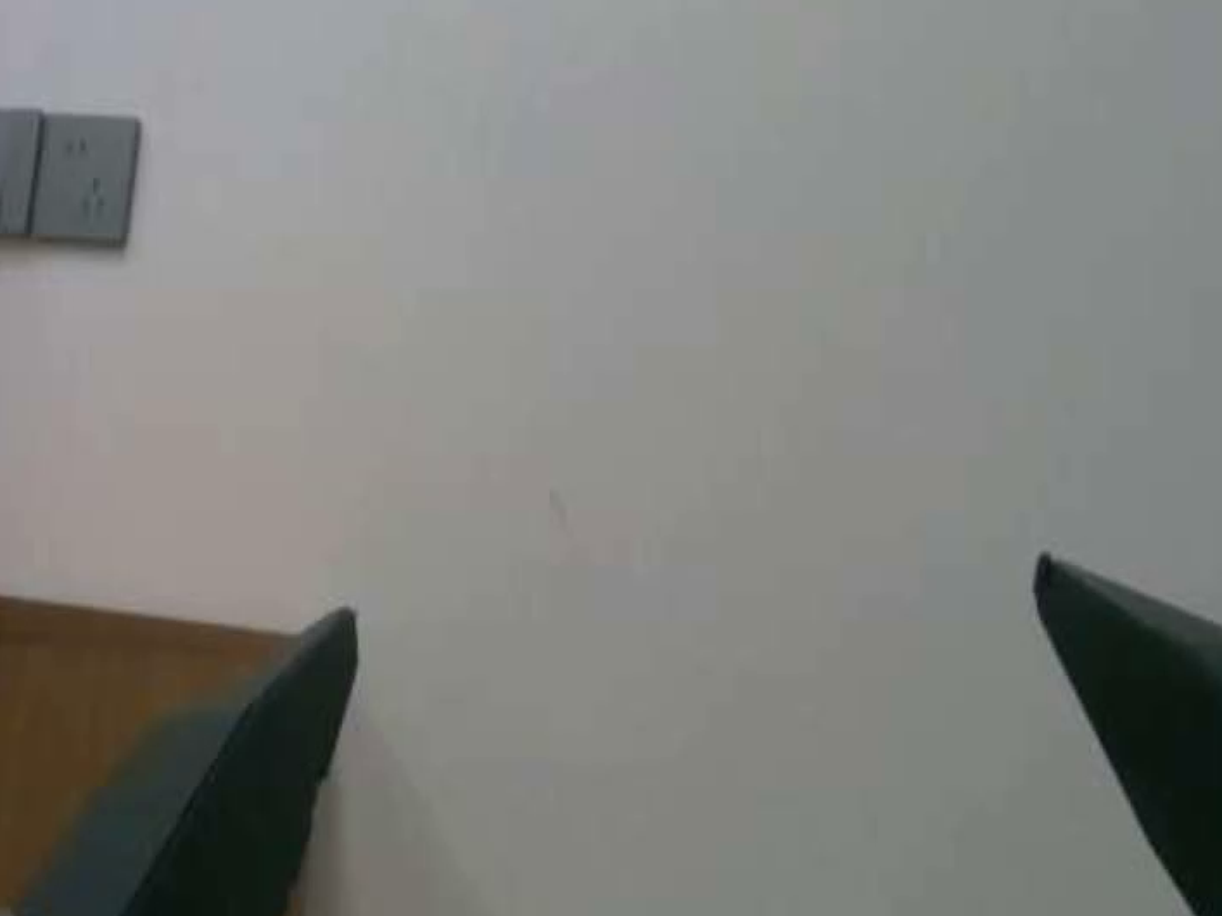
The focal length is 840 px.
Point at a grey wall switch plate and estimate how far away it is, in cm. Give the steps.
Position in the image: (89, 154)
Opposite edges: (38, 172), (133, 183)
Size in the image = √((133 − 38)² + (183 − 172)²) = 96 px
True size ≈ 9.0 cm
Distance from the camera = focal length × true size ÷ size in the image = 840 × 9.0 ÷ 96 = 78.8 cm
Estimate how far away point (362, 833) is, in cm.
70.6
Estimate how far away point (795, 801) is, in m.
0.687
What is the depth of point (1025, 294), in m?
0.702
